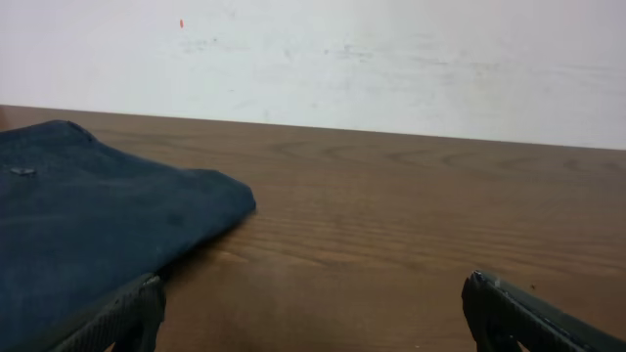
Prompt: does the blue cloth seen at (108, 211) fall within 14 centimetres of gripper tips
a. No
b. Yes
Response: a. No

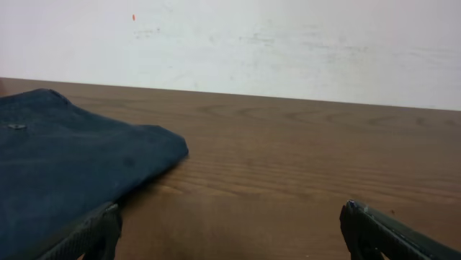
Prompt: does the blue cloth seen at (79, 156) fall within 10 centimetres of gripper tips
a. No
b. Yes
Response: a. No

